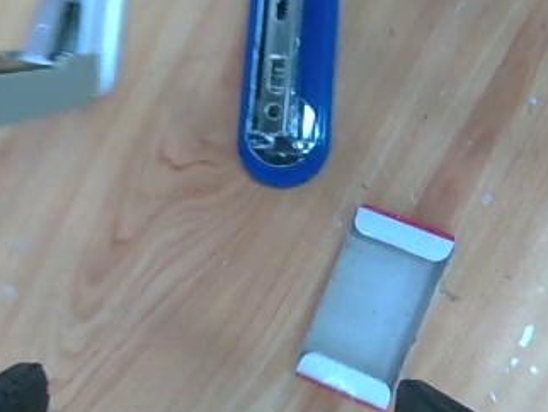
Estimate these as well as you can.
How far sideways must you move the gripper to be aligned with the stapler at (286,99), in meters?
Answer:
0.022 meters right
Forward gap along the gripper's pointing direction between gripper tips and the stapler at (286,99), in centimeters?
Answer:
13.1 centimeters
